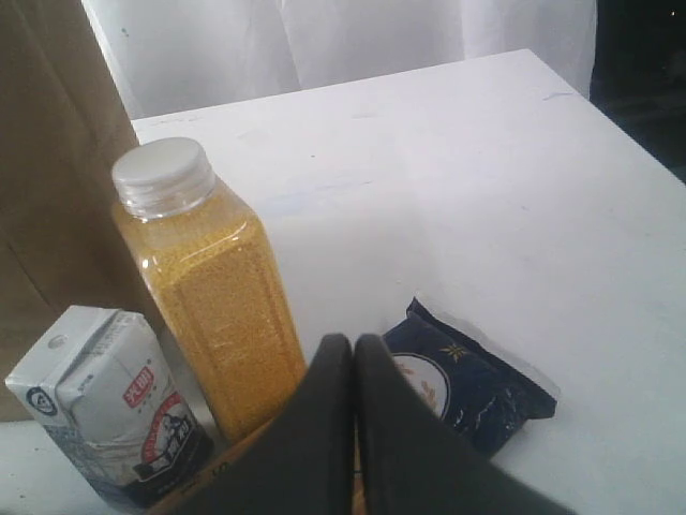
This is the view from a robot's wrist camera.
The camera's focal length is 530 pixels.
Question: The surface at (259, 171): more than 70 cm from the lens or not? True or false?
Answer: false

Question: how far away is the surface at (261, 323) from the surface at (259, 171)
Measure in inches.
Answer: around 12.1 in

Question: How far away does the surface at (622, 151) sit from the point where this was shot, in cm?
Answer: around 45.4 cm

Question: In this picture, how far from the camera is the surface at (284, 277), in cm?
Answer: around 39.0 cm

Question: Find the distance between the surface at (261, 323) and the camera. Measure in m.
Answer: around 0.248 m

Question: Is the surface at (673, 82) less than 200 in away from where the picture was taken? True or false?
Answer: true

